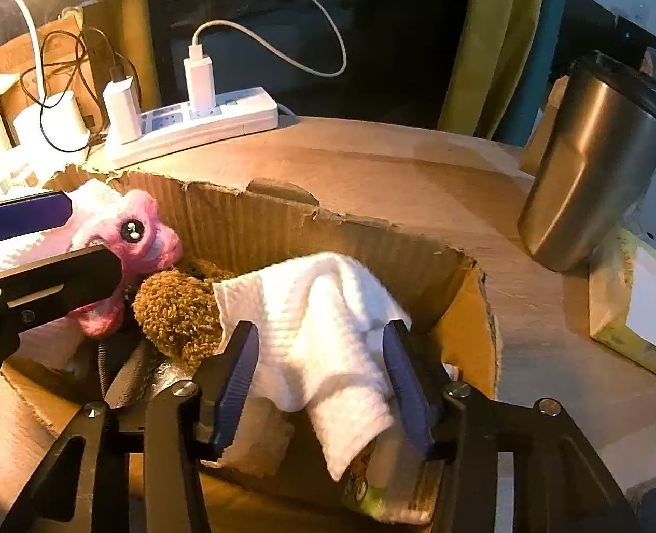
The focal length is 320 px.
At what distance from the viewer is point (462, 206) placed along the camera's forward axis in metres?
0.259

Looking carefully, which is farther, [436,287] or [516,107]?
[516,107]

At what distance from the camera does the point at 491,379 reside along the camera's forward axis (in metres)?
0.095

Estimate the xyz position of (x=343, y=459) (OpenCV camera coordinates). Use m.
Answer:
(0.005, 0.061, 0.087)

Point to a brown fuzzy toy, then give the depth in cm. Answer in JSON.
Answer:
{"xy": [180, 309], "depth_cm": 11.5}

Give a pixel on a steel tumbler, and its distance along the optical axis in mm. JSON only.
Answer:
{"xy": [589, 174], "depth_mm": 152}

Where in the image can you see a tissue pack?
(645,309)

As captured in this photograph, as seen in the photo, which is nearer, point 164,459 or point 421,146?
point 164,459

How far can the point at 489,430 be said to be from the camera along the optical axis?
61mm

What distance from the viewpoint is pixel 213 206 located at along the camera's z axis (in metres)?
0.154

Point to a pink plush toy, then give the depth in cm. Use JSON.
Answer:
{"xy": [138, 237], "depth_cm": 12.6}

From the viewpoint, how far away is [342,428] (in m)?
0.093

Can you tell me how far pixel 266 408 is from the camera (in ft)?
0.384

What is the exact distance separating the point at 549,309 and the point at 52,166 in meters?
0.493

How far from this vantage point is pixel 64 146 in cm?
25.1

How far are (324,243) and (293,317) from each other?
40 mm

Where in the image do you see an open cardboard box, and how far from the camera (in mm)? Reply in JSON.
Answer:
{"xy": [273, 227], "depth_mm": 152}

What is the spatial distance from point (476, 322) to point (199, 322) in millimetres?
109

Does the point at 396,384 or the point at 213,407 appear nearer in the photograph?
the point at 213,407

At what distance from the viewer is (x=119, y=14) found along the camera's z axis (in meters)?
0.263

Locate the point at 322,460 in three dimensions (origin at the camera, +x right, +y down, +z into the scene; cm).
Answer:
(-0.2, 9.3, 13.2)

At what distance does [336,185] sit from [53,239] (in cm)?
21.7
